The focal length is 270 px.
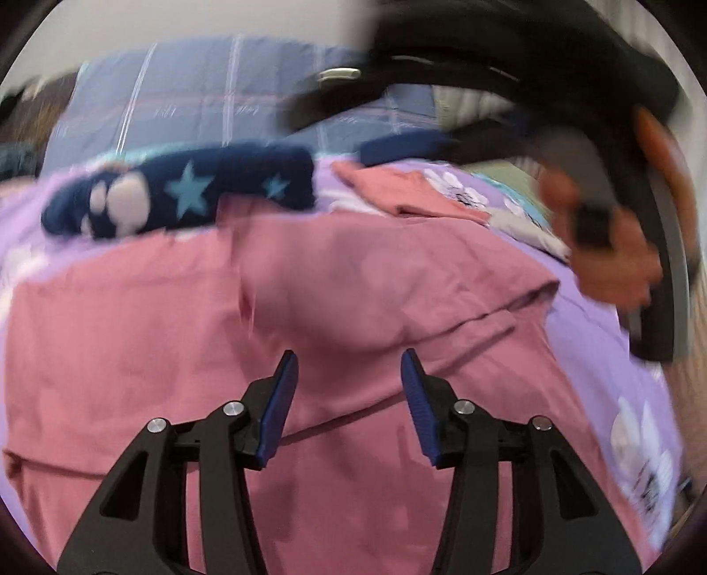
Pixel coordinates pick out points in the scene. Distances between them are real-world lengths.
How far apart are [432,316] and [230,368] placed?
0.142m

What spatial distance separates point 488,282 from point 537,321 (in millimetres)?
63

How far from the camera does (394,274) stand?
216 mm

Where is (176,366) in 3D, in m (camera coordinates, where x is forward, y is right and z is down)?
(0.121, -0.094, 0.043)

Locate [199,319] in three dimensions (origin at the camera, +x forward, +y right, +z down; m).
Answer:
(0.147, -0.092, 0.019)

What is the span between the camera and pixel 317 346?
0.505 ft

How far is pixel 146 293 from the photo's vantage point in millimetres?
148

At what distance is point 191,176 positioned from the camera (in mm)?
233

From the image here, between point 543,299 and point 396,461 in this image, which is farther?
point 543,299

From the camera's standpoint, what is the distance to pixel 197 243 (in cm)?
20.4

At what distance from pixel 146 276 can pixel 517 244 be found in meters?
0.526

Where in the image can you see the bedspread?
(592, 354)

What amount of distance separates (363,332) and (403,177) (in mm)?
453

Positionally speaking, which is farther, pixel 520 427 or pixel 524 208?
pixel 524 208

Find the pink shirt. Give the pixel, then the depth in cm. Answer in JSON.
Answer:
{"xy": [221, 336], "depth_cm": 14.3}

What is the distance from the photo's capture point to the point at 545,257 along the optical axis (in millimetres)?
376

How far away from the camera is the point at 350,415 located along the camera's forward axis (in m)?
0.131

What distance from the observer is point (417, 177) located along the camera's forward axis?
0.525 metres

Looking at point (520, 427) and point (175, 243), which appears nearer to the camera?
point (520, 427)
